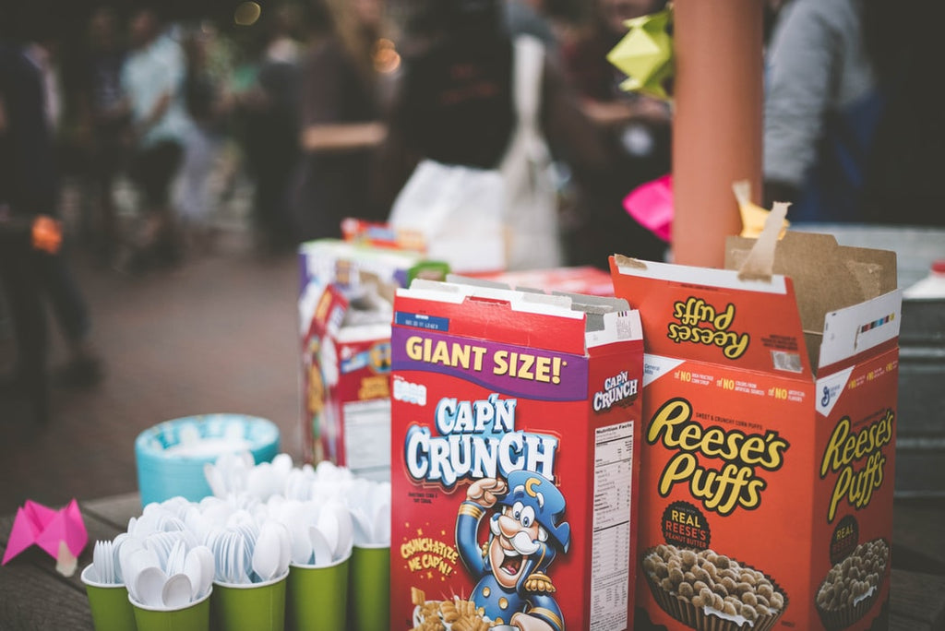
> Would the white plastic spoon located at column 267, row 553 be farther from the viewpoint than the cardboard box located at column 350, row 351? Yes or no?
No
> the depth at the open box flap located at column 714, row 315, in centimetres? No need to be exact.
Around 142 centimetres
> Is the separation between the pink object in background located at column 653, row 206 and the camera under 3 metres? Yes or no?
Yes
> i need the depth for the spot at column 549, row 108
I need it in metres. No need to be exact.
Around 2.72 metres
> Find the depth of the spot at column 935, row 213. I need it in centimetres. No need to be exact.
Around 238 centimetres
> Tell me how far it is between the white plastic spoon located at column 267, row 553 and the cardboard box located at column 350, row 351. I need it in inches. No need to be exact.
Around 16 inches
